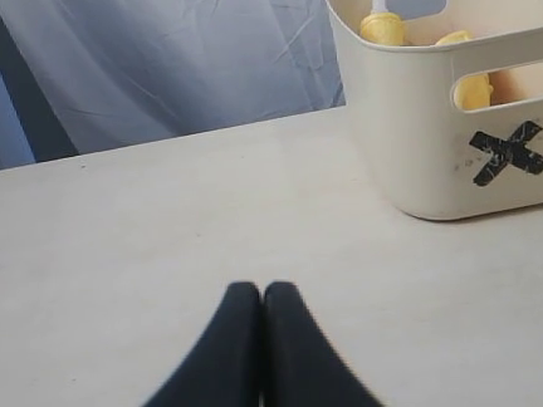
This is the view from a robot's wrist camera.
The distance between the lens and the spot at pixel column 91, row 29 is 0.853 m.
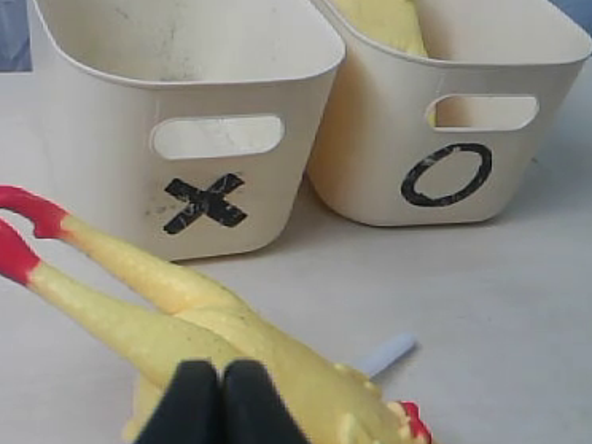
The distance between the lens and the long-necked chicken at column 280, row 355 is 0.327 m.
